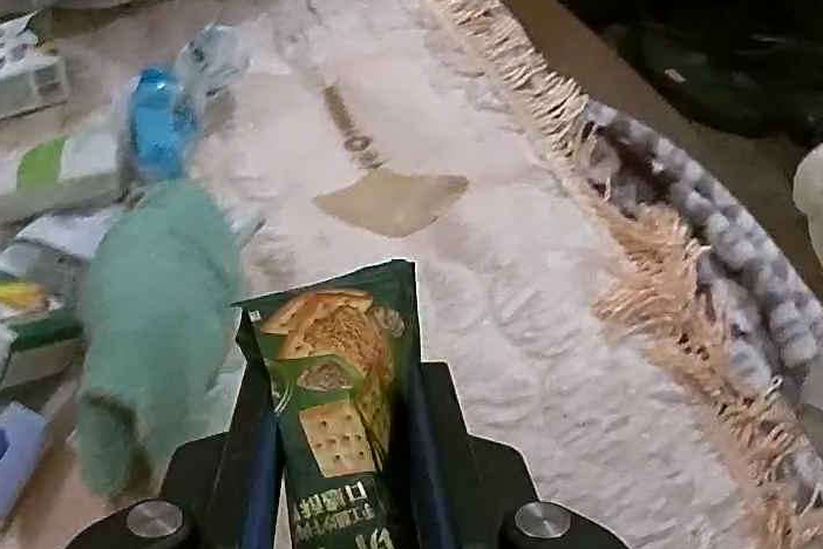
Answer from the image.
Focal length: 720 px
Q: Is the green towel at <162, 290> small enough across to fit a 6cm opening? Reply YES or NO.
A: YES
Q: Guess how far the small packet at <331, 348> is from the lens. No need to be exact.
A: The depth is 12cm.
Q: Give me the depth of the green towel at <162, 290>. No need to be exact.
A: The green towel at <162, 290> sits about 21cm away.
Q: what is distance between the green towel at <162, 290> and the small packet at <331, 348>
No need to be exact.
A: Just about 11cm.
